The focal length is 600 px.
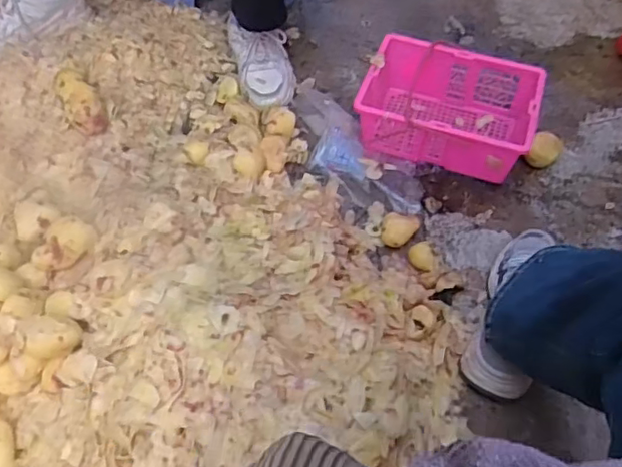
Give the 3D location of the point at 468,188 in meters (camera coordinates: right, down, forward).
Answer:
(0.269, -0.076, 1.027)

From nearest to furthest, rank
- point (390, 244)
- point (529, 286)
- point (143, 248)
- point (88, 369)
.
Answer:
point (529, 286)
point (88, 369)
point (143, 248)
point (390, 244)

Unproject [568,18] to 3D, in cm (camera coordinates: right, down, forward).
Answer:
(53.7, -44.8, 124.5)

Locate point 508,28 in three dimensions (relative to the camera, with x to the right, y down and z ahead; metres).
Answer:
(0.413, -0.428, 1.252)

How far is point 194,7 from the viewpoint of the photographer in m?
1.328

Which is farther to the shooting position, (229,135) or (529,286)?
(229,135)

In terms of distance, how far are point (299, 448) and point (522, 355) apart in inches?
15.22

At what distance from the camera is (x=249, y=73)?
1136 millimetres

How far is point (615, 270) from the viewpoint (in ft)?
1.678

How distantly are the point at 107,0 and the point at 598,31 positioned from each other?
1.069 m

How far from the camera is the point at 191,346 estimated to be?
74.0 cm

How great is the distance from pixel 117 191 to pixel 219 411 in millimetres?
439

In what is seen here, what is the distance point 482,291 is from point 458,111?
37.0cm

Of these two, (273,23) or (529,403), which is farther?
(273,23)

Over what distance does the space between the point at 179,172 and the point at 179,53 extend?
324 millimetres

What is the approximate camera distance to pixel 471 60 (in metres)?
1.066

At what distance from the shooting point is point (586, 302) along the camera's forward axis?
519 mm

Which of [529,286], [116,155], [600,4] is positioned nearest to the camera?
[529,286]

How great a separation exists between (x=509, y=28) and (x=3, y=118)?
99.6cm

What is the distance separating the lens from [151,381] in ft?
2.416

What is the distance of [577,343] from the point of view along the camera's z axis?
1.733 ft

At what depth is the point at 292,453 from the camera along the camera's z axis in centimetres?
35.3

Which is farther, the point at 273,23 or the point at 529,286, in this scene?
the point at 273,23
